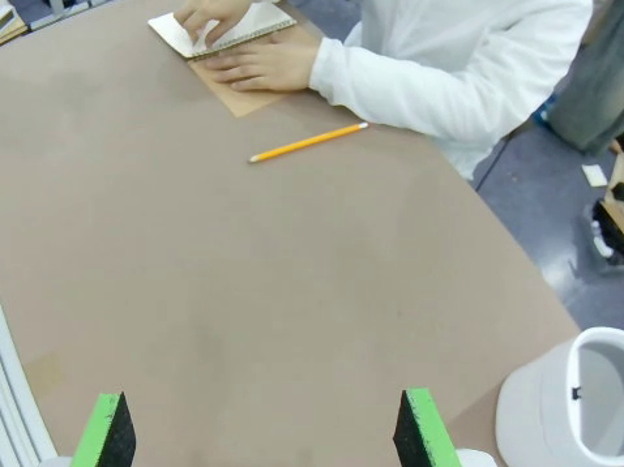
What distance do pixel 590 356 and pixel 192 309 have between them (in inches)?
16.79

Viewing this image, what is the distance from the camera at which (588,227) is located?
71.03 inches

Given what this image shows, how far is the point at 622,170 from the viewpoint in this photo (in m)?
2.01

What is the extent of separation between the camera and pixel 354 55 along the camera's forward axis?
2.024 ft

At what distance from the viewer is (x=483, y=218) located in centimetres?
60.6

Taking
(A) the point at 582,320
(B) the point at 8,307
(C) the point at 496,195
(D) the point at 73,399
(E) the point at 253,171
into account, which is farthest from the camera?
(C) the point at 496,195

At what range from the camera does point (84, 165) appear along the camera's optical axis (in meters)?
0.56

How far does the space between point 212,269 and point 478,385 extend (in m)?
0.32

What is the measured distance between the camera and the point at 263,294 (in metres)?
0.51

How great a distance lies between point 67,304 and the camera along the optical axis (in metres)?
0.47

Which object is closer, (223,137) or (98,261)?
(98,261)

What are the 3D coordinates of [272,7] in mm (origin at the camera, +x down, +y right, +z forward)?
(-400, -63, 772)

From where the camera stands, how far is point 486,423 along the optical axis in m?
0.47

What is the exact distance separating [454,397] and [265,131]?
407 mm

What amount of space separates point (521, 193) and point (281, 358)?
1.66 meters

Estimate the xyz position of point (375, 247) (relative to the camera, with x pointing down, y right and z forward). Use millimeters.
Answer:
(16, 75, 558)

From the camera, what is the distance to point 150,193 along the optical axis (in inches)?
21.72

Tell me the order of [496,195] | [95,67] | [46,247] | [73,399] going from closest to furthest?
[73,399]
[46,247]
[95,67]
[496,195]

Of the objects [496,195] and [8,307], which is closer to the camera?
[8,307]

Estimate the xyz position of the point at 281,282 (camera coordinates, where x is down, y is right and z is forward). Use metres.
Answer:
(0.053, -0.033, 0.518)

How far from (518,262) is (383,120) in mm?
266

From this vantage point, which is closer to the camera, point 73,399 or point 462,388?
point 73,399

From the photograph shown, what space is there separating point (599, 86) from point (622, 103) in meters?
0.12
